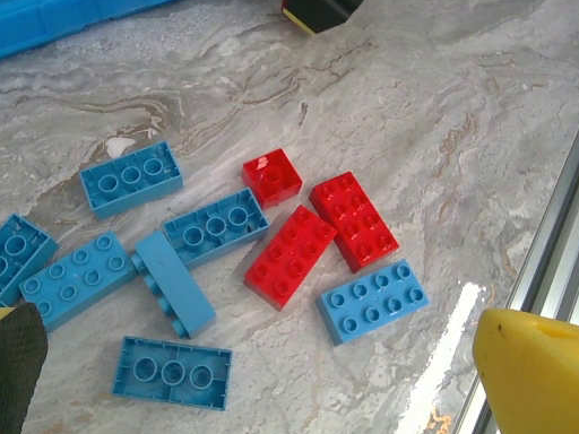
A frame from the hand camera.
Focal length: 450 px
narrower than 3 inches, the small blue brick at [362, 305]? Return a boolean.
true
Measure the straight-line distance from the small blue brick at [362, 305] to the half-cropped blue lego at [18, 251]. (in inches) Roughly is fine.
9
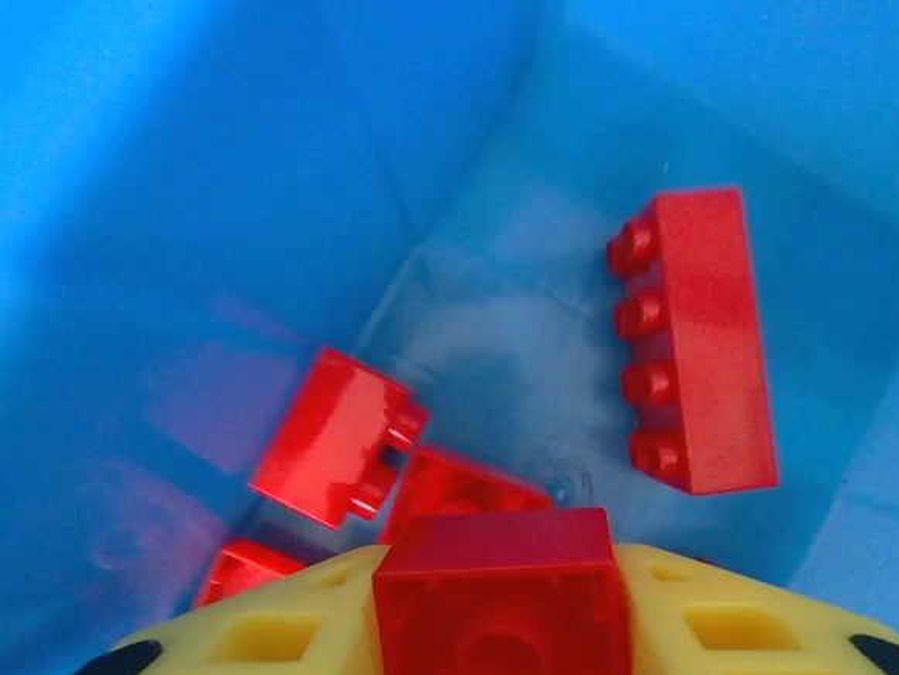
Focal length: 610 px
narrower than 0.6 inches, the small red lego at [325, 469]? Return a boolean.
false
Measure the straight-line distance from the bin at [399, 237] to the small red lego at [325, 469]. (in inches) Roughly is fine.
2
